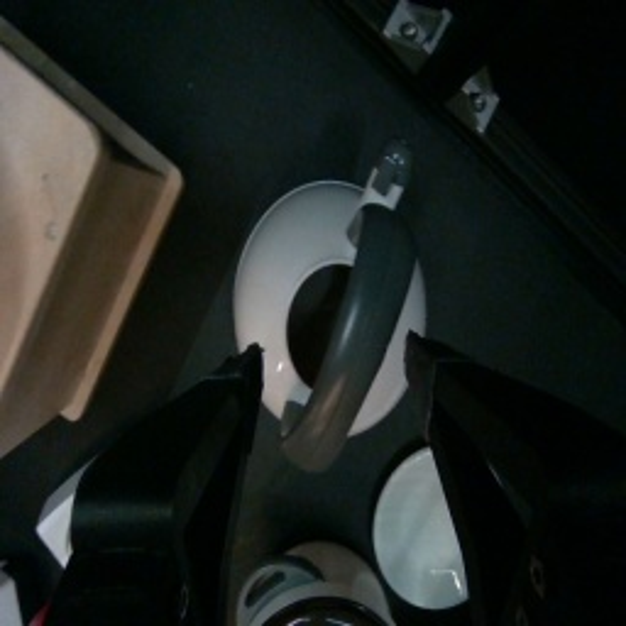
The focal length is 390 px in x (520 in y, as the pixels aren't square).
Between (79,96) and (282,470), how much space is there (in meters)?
0.241

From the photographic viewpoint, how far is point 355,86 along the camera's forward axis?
0.851 ft

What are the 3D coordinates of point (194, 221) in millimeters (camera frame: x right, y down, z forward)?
(-84, -47, 269)

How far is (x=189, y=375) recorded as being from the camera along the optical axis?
27.8 cm

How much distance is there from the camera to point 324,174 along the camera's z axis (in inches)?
10.43

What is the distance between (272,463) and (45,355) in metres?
0.151

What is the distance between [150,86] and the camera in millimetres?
261

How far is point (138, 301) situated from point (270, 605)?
0.579 feet

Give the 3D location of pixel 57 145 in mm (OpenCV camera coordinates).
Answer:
(-109, -53, 161)

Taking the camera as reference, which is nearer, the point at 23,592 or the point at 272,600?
the point at 272,600

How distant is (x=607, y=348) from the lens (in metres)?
0.276

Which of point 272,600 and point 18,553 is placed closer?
point 272,600

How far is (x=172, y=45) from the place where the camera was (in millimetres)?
259

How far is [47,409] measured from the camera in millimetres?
240

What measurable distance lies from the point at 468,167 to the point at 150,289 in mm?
232

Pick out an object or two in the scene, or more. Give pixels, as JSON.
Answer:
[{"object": "kettle", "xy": [289, 270]}, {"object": "dark arched handle", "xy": [355, 306]}]

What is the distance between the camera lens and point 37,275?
0.550 ft
